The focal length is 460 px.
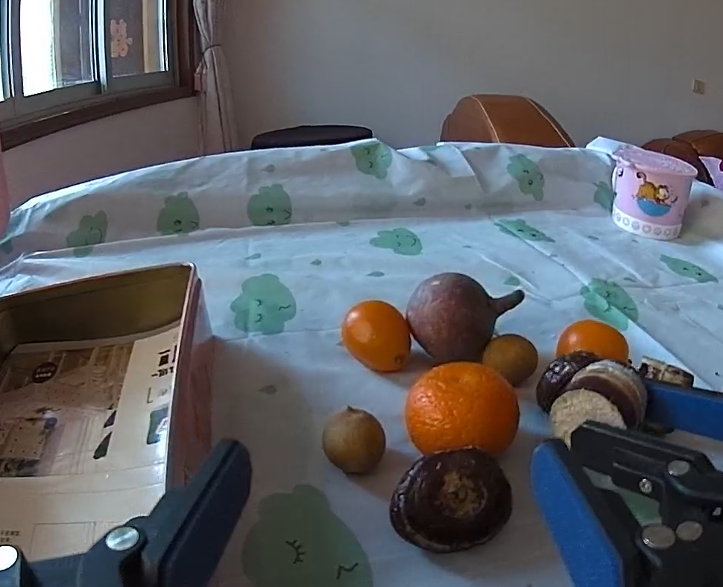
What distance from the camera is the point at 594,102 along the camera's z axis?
2.237 meters

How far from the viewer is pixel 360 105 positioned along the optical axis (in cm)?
240.5

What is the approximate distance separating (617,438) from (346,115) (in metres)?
2.543

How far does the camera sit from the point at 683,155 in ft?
6.468

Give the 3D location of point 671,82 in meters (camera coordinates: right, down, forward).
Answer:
(1.838, -1.334, 2.079)

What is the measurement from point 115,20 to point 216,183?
181.2 centimetres

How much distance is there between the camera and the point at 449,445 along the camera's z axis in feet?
0.515

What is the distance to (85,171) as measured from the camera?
54.44 inches

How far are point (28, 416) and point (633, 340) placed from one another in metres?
0.359

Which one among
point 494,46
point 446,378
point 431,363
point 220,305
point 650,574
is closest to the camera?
point 650,574

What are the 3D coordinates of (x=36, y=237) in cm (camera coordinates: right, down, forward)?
(-33.5, -6.4, 38.0)

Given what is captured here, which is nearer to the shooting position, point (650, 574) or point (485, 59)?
point (650, 574)

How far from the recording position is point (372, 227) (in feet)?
1.385

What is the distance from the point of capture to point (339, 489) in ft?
0.542

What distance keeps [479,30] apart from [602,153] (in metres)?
2.061

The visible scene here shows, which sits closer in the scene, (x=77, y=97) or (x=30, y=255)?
(x=30, y=255)

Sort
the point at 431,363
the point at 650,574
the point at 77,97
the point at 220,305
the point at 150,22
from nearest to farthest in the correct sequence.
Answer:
the point at 650,574 < the point at 431,363 < the point at 220,305 < the point at 77,97 < the point at 150,22

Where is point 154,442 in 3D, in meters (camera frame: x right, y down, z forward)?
(-0.094, 0.065, 0.183)

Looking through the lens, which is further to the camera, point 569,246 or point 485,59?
point 485,59

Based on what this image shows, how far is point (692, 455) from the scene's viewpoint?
102 millimetres

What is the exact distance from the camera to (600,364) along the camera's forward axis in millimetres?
154

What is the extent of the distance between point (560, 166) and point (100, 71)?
178.3 centimetres

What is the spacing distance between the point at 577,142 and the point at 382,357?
2.647 m
